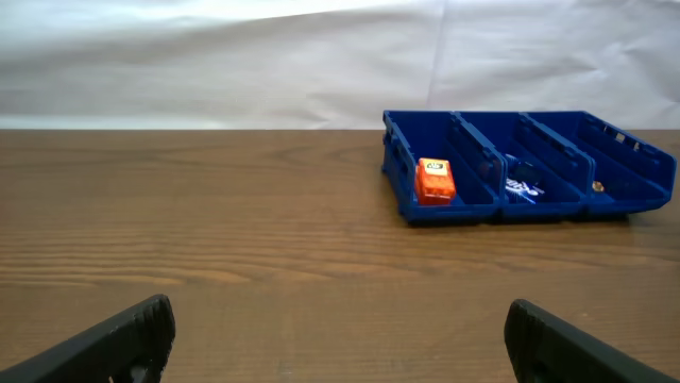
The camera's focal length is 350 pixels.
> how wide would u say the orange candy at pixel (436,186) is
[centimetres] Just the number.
4
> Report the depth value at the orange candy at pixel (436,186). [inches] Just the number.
15
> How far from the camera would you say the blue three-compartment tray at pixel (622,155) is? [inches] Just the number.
17
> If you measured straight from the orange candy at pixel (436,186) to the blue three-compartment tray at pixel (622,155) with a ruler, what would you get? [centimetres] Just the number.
25
